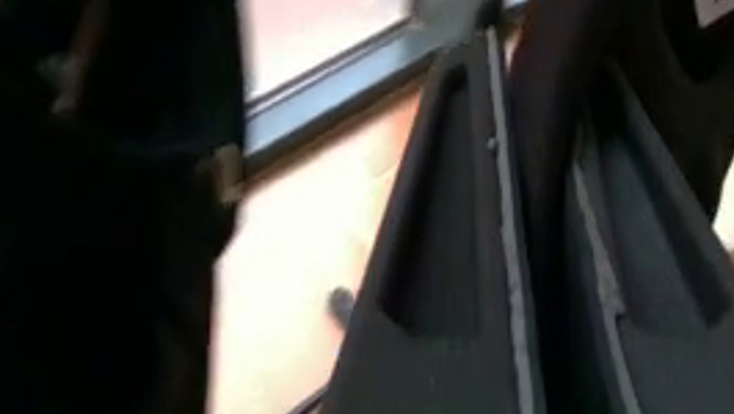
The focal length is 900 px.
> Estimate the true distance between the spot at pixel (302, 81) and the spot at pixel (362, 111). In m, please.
Approx. 0.19 metres
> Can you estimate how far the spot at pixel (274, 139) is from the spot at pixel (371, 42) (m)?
Approx. 0.23 metres
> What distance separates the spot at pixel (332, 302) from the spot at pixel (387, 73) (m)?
Approx. 0.39 metres
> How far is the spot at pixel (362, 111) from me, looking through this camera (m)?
Approx. 1.66 metres
